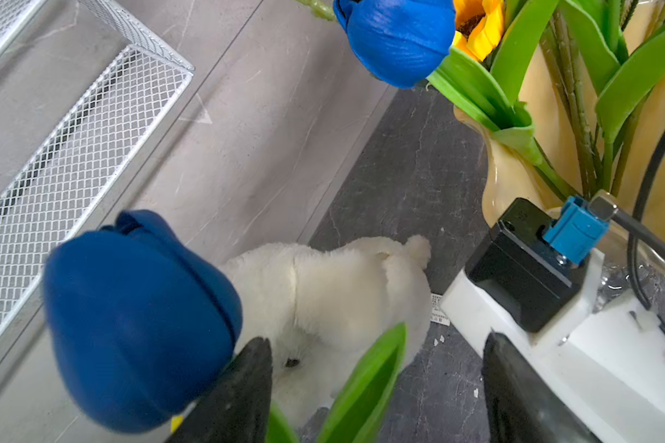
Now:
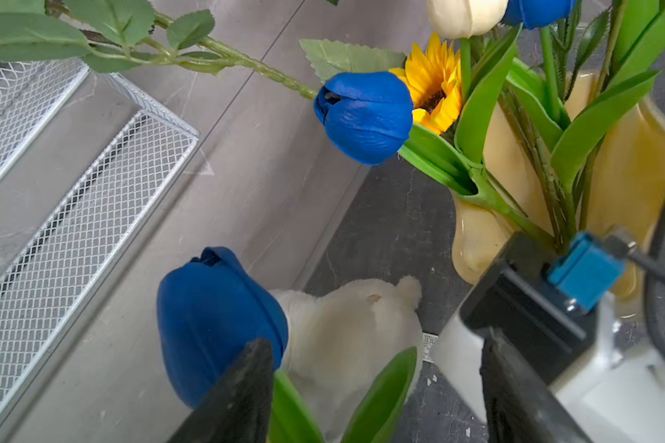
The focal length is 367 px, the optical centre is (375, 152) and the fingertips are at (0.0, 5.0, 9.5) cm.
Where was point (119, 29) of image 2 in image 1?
out of view
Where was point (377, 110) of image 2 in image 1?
[415, 12]
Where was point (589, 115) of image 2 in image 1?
[659, 42]
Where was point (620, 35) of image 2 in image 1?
out of view
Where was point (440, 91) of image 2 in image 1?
[480, 11]
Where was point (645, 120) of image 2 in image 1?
out of view
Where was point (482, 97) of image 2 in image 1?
[530, 17]
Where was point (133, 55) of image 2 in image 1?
out of view
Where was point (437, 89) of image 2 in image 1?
[476, 8]
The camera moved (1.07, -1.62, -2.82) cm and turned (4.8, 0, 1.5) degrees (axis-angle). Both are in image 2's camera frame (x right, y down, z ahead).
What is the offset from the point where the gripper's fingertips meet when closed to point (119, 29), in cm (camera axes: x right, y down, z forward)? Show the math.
Same point in image 1: out of view, so can't triangulate
Depth by eye ≈ 15.5 cm
Right of the camera ≈ -10.8 cm
Down from the camera ≈ -4.9 cm
Offset = (right, down, depth) - fingertips = (-10.8, -4.9, 15.5) - (0.0, 5.0, 9.5) = (-10.8, -9.9, 6.0) cm
Would the fingertips close on that exact spot? no
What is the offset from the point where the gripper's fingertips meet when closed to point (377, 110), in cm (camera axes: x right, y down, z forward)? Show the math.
Same point in image 1: (415, 12)
Lens distortion: small
With the camera's turn undone = (415, 12) rotated by (-4.8, 0, -1.5) degrees = (411, 45)
Disparity in y = 45 - 110 = -65 px
Pixels from centre = 45 - 152 = -107 px
Depth = (focal length × move down - pixels from centre × move ahead) / disparity = (367 × (-1.62) - (-107) × (-2.82)) / (-65) = (-594.54 - 301.74) / (-65) = -896.28 / (-65) = 13.8 cm
Right of the camera = (x - centre x) × depth / focal length = (377 - 375) × 13.8 / 367 = 0.1 cm
Down from the camera = (y - centre y) × depth / focal length = (110 - 152) × 13.8 / 367 = -1.6 cm
Offset = (right, down, depth) - fingertips = (0.1, -1.6, 13.8) - (0.0, 5.0, 9.5) = (0.1, -6.6, 4.3) cm
Would the fingertips close on that exact spot? no
